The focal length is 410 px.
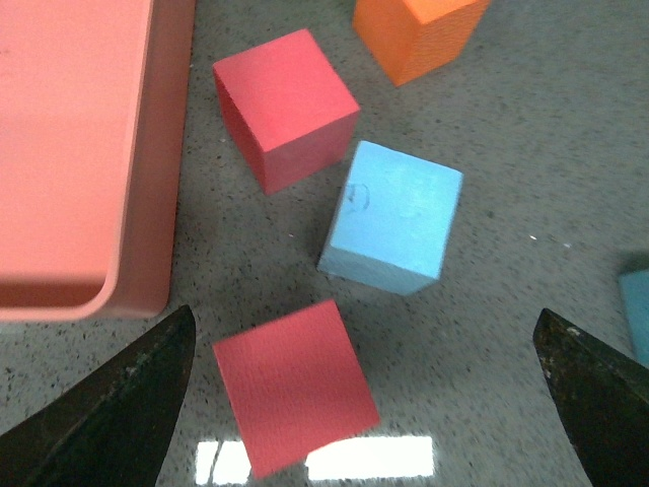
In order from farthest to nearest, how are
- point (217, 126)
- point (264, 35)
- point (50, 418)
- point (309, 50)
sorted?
point (264, 35), point (217, 126), point (309, 50), point (50, 418)

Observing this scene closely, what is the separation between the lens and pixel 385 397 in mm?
236

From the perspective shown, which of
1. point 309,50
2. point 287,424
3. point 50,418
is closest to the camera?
point 50,418

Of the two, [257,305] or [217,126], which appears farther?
[217,126]

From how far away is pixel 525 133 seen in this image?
0.301 m

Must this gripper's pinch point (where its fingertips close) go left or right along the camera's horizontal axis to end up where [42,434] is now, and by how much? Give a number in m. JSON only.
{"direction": "left", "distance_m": 0.053}

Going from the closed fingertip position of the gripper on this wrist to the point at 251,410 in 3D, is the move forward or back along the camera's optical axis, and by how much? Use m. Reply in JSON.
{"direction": "forward", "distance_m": 0.069}

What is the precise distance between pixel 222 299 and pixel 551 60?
31.8cm

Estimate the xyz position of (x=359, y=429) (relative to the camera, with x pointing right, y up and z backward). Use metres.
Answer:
(0.015, -0.078, -0.174)

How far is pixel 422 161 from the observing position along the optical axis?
21.4 centimetres

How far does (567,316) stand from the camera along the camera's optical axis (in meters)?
0.264

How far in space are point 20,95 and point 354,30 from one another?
0.767 feet

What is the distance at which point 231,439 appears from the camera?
220mm

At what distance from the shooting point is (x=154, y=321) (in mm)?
231

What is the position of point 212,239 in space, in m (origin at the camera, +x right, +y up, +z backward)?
(-0.069, 0.006, -0.249)

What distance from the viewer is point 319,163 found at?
256mm

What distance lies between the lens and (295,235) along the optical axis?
0.838 feet

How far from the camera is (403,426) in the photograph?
0.233m

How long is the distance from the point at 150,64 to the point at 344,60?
6.63 inches

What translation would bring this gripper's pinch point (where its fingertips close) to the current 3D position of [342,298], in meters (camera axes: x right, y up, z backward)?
(0.001, -0.012, -0.146)

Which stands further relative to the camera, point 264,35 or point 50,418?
point 264,35

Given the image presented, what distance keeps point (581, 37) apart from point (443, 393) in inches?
12.50

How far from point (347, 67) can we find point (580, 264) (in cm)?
21.6

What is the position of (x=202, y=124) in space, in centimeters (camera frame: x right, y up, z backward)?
(-8.1, 8.4, -26.9)

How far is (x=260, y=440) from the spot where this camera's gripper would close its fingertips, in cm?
9.8

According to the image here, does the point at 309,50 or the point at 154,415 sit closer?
the point at 154,415

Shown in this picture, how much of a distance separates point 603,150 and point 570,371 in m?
0.289
